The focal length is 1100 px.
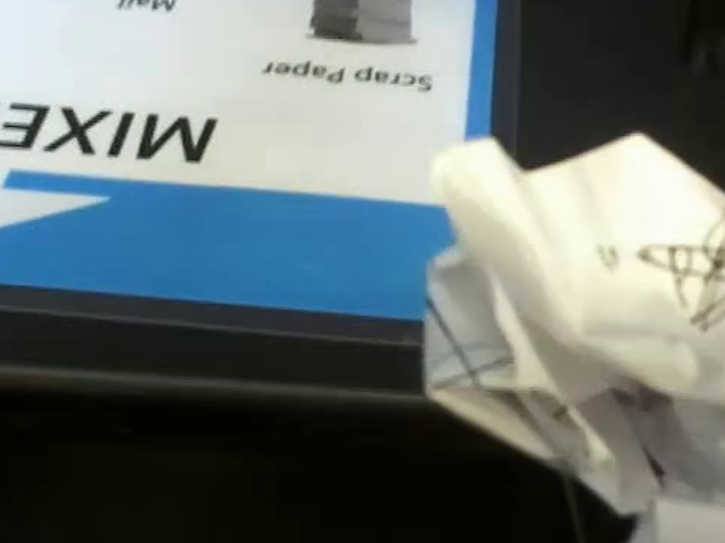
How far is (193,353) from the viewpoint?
0.240 meters

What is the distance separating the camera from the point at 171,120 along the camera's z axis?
0.961 feet

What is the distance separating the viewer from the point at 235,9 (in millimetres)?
328

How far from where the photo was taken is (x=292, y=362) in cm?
23.8

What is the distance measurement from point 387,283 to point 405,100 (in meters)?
0.067

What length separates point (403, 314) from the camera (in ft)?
0.808

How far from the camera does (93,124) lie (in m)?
0.291

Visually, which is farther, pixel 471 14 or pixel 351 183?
pixel 471 14

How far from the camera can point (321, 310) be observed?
0.811ft

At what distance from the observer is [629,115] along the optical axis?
0.296 metres

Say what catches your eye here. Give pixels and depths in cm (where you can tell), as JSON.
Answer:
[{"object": "crumpled paper", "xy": [644, 317]}, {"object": "cabinet doors", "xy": [608, 32], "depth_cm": 32.4}]

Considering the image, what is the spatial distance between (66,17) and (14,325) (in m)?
0.115

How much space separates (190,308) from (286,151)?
0.056m

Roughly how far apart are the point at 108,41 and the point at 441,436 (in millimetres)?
154

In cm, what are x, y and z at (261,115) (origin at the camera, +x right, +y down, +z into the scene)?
(-2.6, -4.0, 29.4)

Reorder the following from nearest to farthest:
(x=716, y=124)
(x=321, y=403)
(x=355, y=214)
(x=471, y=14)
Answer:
(x=321, y=403) < (x=355, y=214) < (x=716, y=124) < (x=471, y=14)

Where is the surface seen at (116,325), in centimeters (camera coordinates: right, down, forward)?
(-5.3, 1.2, 24.5)
